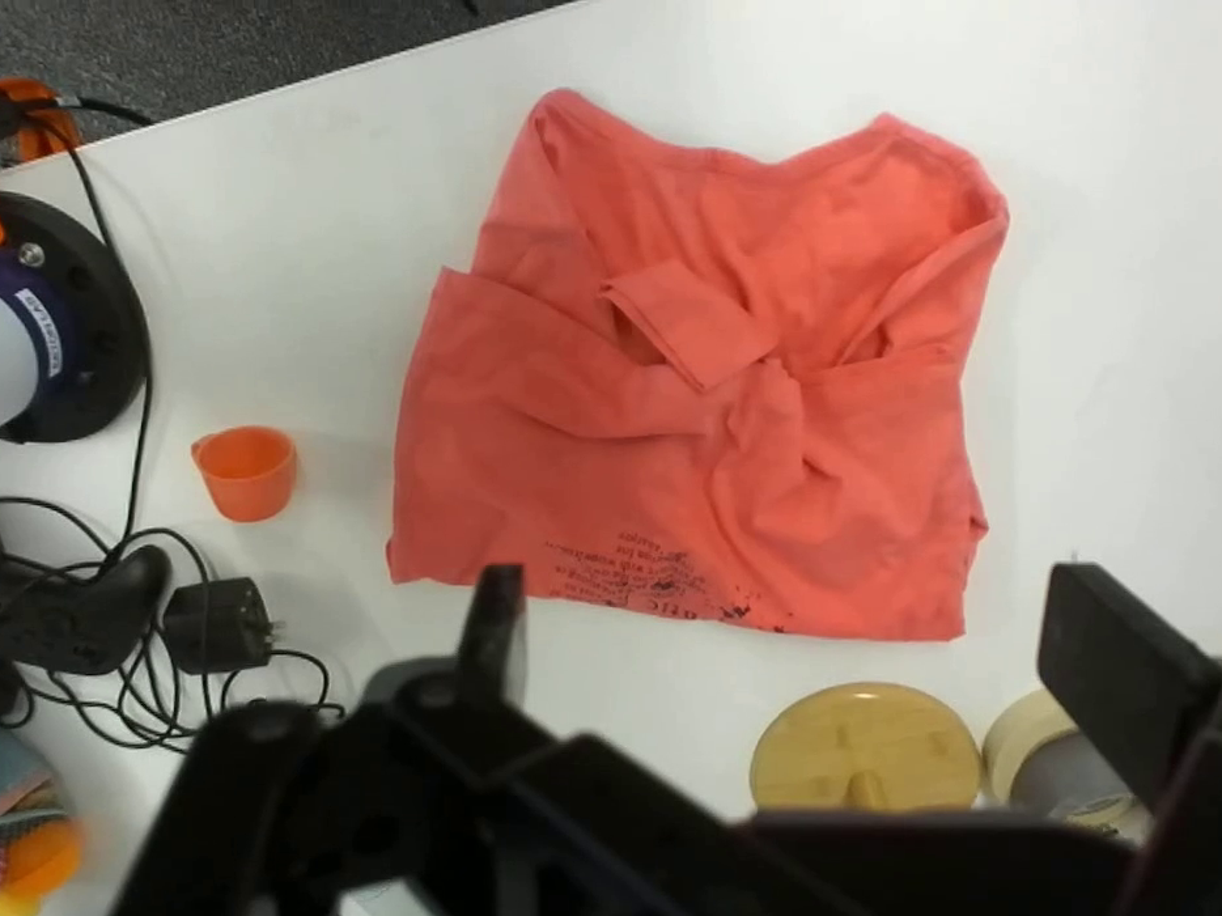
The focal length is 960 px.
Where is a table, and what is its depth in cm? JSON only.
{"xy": [1192, 394], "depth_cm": 57.9}
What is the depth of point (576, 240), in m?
0.545
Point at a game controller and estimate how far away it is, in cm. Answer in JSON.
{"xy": [66, 628], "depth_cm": 64.7}
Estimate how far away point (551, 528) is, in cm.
62.7
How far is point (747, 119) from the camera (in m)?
0.530
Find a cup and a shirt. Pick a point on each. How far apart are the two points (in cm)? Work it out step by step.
Cup: at (247, 473), depth ≈ 61.8 cm
Shirt: at (644, 446), depth ≈ 59.8 cm
Gap in the image plane ≈ 25.5 cm
Depth gap = 61.8 − 59.8 = 2.0 cm
Distance = √(gap in the image plane² + depth gap²) = √(25.5² + 2.0²) = 25.6 cm
